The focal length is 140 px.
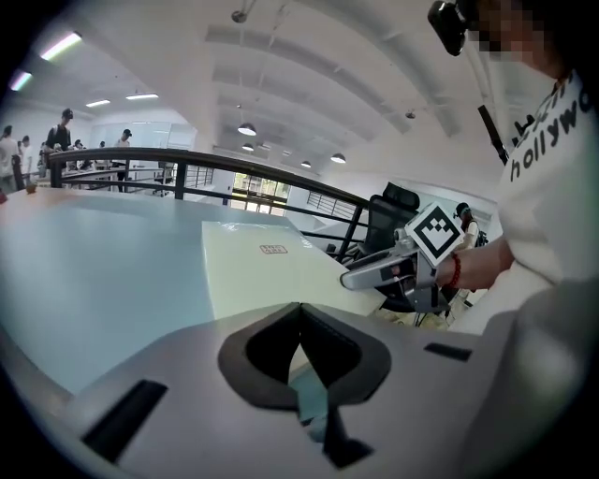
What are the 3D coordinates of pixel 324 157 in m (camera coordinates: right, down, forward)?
(1.179, -3.665, 5.955)

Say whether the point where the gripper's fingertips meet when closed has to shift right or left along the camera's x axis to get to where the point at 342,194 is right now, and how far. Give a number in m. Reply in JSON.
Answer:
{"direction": "right", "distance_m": 0.327}

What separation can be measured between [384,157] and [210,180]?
23.089 ft

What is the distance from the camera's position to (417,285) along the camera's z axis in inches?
5.99

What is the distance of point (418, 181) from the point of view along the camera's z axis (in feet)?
11.099

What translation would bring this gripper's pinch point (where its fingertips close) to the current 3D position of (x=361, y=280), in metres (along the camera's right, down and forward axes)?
(0.084, 0.010, 0.081)

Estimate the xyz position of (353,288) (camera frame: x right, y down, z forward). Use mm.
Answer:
(82, 78, 198)

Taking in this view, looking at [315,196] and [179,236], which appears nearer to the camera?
[179,236]

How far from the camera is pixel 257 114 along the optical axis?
3689 millimetres

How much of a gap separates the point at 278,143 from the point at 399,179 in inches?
192.70

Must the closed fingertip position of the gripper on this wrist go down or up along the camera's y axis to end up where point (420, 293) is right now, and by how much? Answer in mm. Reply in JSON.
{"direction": "down", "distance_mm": 26}

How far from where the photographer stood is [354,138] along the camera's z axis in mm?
4197

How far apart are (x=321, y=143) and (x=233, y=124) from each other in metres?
3.479

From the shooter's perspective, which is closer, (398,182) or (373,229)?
(373,229)

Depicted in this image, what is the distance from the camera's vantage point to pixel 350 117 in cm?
323.9

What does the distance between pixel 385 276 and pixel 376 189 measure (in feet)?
17.628

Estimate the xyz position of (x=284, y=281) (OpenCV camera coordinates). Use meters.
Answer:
(-0.020, 0.062, 0.192)

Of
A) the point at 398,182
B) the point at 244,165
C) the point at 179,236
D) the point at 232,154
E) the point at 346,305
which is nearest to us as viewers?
the point at 346,305

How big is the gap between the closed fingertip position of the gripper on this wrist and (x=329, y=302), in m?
0.078

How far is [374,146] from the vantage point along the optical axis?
13.490 ft

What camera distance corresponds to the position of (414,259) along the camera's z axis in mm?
162

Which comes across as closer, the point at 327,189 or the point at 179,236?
the point at 179,236

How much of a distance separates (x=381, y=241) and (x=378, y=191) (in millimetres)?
4411

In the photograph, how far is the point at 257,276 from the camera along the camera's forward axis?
0.187 meters

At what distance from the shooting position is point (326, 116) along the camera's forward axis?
344.5cm

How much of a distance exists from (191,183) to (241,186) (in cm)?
282.9

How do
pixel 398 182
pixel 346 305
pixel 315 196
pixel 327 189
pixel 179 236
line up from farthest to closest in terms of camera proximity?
pixel 315 196 → pixel 398 182 → pixel 327 189 → pixel 179 236 → pixel 346 305
